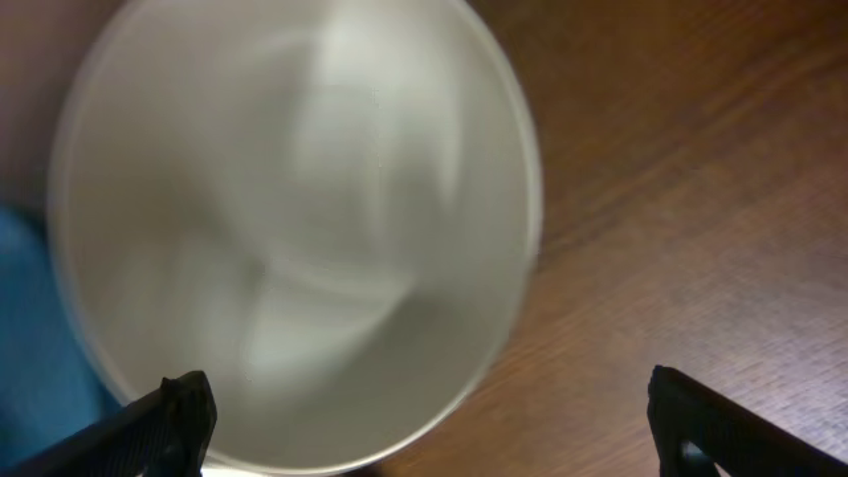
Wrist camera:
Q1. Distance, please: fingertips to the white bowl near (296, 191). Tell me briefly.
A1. From the end effector fingertips to the white bowl near (296, 191) it is 5.6 inches.

